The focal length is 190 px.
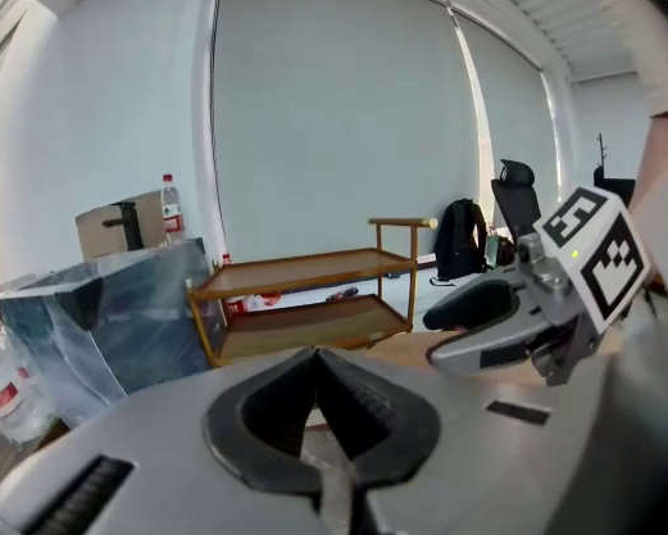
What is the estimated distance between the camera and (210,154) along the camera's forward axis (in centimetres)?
70.7

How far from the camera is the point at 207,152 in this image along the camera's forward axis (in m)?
0.68

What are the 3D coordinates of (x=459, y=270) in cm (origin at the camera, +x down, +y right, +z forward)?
(2.5, 79.4, 112.7)

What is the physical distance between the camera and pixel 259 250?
920mm

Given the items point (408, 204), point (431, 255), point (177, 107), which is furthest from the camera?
point (431, 255)

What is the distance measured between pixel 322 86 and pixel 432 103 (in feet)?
2.37

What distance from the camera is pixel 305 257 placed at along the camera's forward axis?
77.7cm

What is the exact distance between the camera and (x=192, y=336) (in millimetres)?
477

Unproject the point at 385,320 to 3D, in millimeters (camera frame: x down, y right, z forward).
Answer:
(205, 200, 739)

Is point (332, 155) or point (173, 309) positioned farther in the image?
point (332, 155)

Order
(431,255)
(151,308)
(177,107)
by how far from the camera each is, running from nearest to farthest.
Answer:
(151,308) → (177,107) → (431,255)

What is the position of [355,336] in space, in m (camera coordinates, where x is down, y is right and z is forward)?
(0.237, 0.076, 0.647)

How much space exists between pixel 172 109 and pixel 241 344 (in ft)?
3.15

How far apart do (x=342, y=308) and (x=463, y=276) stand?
34.01 inches

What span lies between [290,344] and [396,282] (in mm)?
812

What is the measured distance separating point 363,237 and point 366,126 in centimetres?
60.9

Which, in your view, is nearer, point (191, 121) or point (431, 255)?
point (191, 121)

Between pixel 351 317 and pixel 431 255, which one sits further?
pixel 431 255

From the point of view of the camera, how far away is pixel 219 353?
21.89 inches

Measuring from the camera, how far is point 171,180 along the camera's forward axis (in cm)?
49.3

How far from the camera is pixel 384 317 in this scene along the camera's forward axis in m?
0.76

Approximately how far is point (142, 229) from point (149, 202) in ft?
0.36

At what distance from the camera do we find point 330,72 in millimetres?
736
